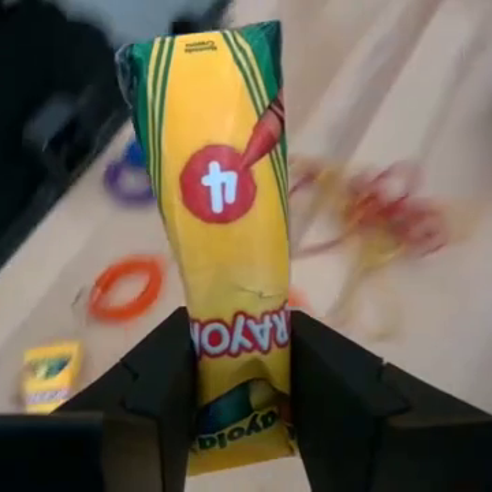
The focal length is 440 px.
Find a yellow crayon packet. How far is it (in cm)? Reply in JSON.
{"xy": [51, 362], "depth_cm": 27.3}
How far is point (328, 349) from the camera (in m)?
0.08
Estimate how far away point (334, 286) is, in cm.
29.0
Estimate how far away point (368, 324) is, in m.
0.28
